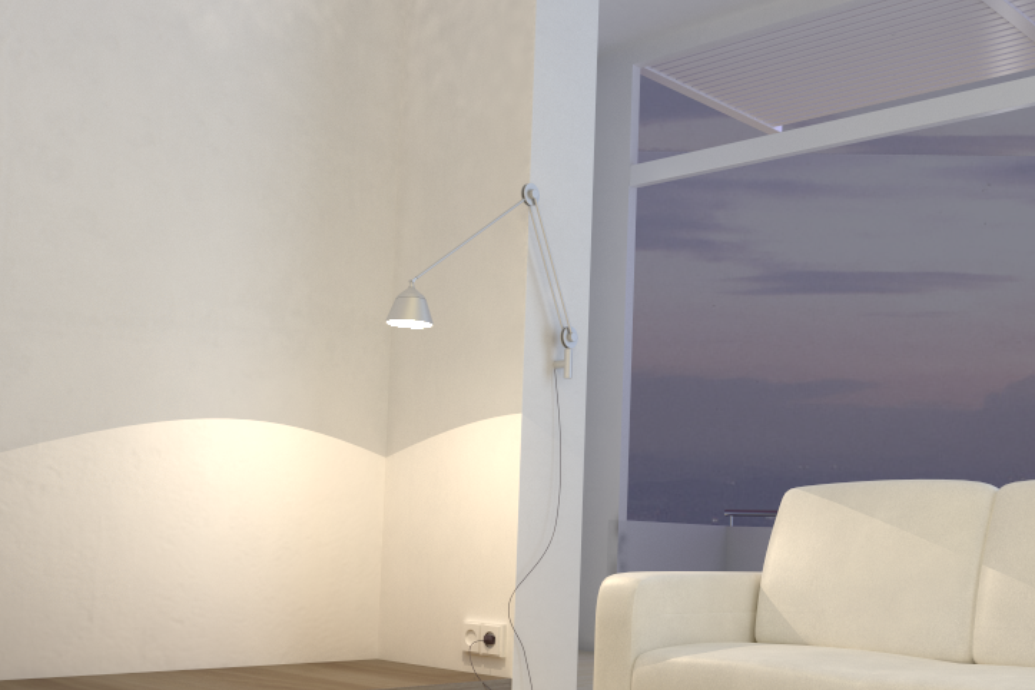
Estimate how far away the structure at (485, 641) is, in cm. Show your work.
Edge pixels: (463, 638), (507, 638)
Actual size ~ 15.3 cm
Apparent size = 507 - 463 = 44 px
Focal length ~ 1270 px
Depth = focal length * actual size / apparent size = 1270 * 15.3 / 44 = 441.6 cm
